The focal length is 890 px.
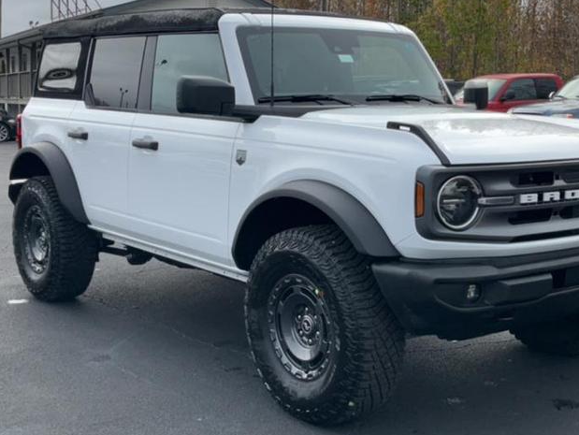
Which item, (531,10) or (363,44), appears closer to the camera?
(363,44)

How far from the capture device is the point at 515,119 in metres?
4.63

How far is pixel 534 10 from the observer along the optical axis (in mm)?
34293

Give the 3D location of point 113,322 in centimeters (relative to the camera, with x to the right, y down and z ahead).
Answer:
(-118, 70, 602)

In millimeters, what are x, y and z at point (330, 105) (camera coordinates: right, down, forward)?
(222, -606, 4788)

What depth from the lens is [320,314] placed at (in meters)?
4.11

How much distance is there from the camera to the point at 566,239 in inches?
154

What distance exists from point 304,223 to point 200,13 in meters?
1.47

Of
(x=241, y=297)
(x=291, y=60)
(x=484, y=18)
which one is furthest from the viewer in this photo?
(x=484, y=18)

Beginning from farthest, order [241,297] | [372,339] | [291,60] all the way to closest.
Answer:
[241,297]
[291,60]
[372,339]

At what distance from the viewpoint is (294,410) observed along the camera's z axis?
4190 millimetres

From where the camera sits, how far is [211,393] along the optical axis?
4607 millimetres

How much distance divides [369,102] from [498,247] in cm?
156

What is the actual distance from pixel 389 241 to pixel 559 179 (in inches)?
32.9

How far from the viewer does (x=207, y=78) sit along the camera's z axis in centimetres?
440

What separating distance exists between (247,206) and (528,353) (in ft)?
6.56

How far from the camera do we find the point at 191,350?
5.37 m

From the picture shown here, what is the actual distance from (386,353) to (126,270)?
4.23 m

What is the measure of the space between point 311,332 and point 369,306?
19.6 inches

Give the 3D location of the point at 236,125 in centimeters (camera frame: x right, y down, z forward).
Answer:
(-28, -48, 469)

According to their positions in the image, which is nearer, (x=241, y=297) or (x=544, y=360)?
(x=544, y=360)

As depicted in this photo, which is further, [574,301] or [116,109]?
[116,109]

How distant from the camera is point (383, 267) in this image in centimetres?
373
